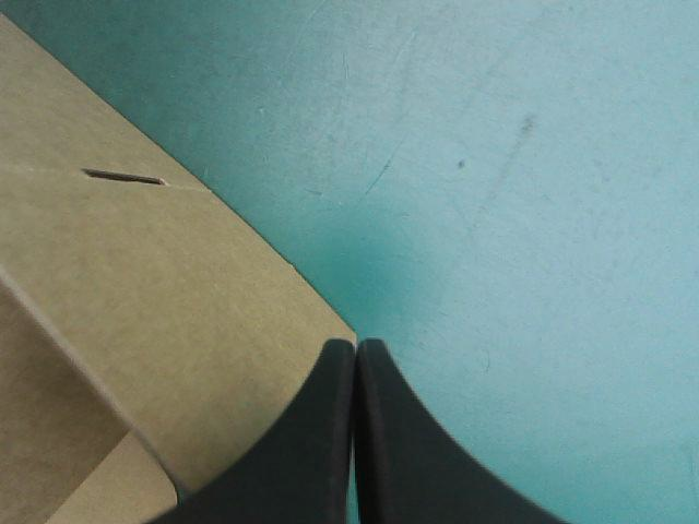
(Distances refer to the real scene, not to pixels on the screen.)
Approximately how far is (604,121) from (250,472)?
0.832 ft

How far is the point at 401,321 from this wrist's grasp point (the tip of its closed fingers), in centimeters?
15.3

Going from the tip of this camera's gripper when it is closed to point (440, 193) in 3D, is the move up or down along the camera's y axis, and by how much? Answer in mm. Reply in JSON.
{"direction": "up", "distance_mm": 53}

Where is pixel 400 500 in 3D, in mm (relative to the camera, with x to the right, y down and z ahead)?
(6, 31, 64)

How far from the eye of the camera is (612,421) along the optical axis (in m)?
0.275

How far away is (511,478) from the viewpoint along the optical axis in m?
0.277

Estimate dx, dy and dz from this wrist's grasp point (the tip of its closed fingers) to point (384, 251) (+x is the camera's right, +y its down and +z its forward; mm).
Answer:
(17, -25, 148)

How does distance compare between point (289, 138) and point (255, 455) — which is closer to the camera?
point (255, 455)

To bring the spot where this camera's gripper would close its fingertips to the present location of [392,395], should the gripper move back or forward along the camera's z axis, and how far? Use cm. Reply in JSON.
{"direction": "back", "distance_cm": 2.9}

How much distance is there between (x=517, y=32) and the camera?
0.861ft

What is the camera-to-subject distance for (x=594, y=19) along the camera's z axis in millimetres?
261

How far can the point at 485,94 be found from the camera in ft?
0.868

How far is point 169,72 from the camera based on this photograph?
26.5cm

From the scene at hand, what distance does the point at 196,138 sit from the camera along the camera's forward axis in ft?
0.876

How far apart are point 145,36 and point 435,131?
148mm

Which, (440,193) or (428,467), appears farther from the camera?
(440,193)

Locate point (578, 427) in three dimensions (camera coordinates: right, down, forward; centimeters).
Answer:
(11.6, 9.7, 27.5)

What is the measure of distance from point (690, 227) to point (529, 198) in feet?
0.264

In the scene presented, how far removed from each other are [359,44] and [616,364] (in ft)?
0.669

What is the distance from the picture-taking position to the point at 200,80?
0.265 meters

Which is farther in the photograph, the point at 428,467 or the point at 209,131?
the point at 209,131

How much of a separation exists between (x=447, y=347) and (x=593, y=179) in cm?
11.0

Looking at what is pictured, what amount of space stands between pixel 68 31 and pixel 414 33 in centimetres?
16.8

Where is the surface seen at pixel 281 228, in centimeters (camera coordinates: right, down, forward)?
(-3.4, -0.4, 27.0)

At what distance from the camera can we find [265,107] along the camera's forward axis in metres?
0.266
